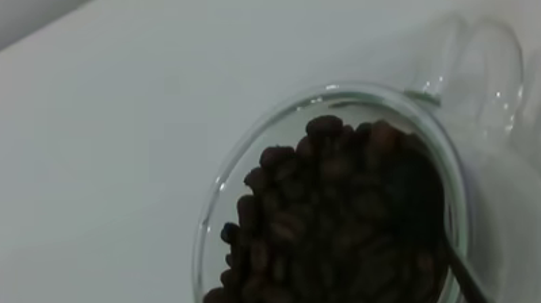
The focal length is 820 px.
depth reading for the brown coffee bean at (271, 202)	9.1 inches
